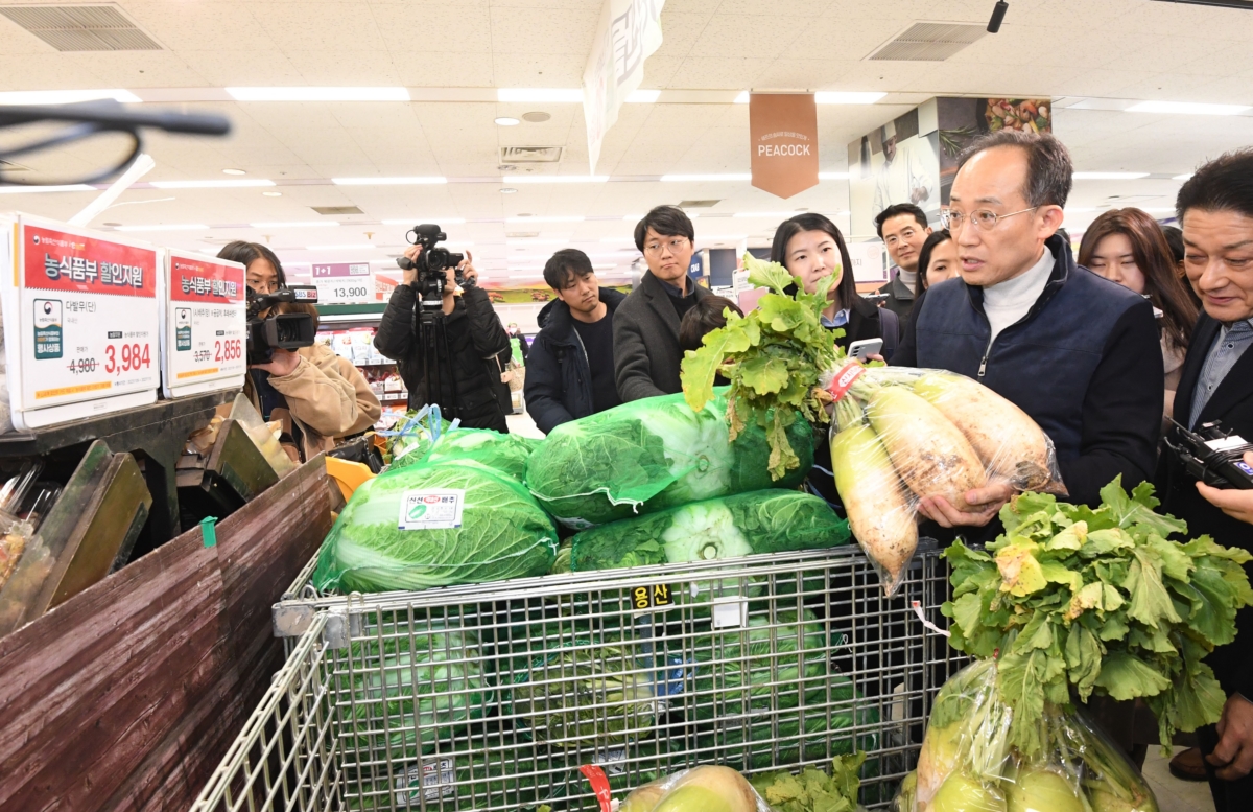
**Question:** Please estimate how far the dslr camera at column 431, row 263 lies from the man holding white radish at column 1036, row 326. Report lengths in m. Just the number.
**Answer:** 2.018

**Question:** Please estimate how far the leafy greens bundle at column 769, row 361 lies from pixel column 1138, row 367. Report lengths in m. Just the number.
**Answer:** 0.638

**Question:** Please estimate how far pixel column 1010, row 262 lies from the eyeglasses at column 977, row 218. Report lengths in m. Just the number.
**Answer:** 0.094

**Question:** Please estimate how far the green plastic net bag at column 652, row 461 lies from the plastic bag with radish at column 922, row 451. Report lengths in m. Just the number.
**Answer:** 0.422

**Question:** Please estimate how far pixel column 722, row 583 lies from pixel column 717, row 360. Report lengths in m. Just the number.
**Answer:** 0.337

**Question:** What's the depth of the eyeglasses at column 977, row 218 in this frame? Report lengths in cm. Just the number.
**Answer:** 150.4

